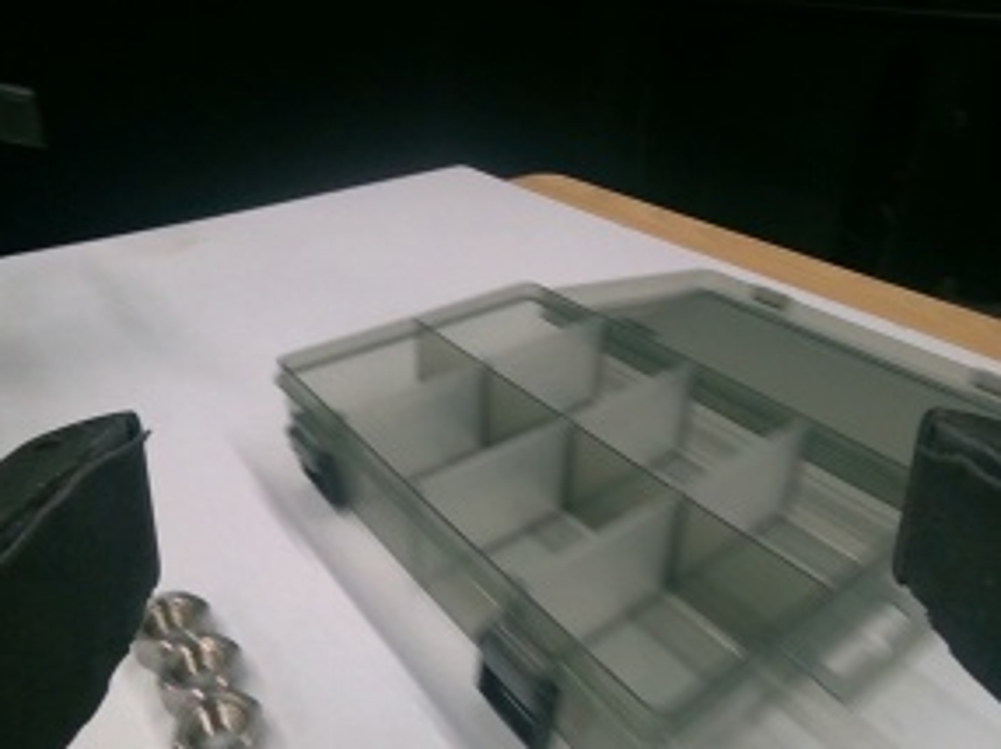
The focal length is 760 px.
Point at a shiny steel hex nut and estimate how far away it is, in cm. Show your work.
Location: (201, 659)
Edge pixels: (159, 673), (229, 673)
Apparent size = 229 − 159 = 70 px
True size ≈ 1.9 cm
Depth = focal length × true size ÷ apparent size = 760 × 1.9 ÷ 70 = 20.6 cm
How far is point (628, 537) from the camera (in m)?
0.22
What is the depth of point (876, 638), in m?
0.19
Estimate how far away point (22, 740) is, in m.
0.06
